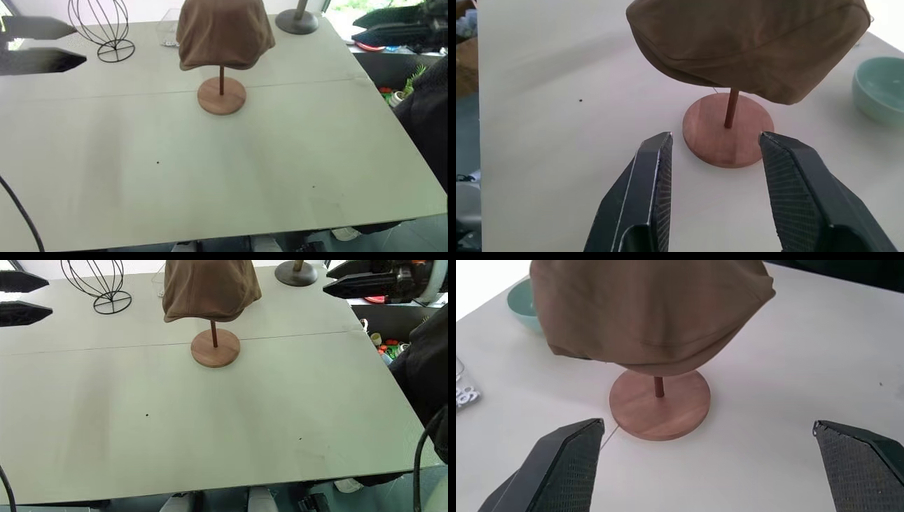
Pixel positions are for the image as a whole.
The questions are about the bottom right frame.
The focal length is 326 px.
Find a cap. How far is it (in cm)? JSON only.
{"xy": [650, 289], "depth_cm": 24.5}
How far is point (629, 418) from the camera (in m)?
0.410
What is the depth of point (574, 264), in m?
0.248
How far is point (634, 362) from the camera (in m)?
0.271
